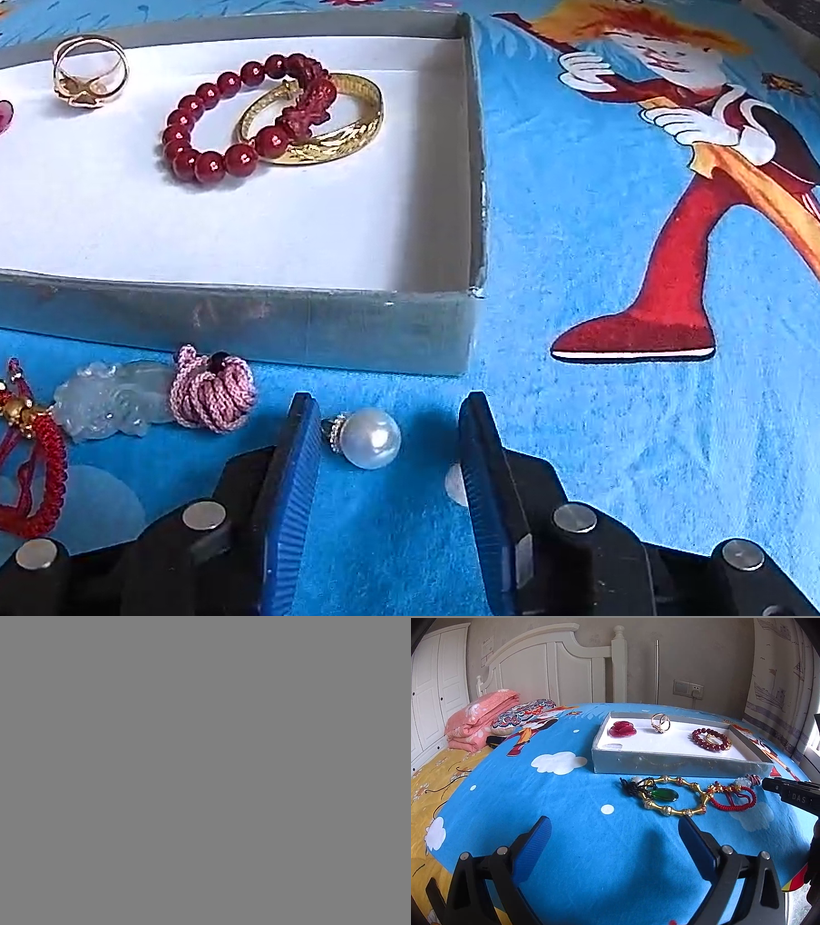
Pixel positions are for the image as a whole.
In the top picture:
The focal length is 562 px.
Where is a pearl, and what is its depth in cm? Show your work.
Position in the image: (372, 439)
Opposite edges: (355, 410), (373, 470)
Span in the image = √((373 − 355)² + (470 − 410)²) = 63 px
True span ≈ 1.4 cm
Distance from the camera = focal length × true span / span in the image = 562 × 1.4 / 63 = 12.5 cm
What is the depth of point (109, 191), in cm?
19.6
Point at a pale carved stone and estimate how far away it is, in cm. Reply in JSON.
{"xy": [114, 402], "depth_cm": 12.4}
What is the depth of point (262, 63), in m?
0.251
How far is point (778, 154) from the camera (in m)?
0.217
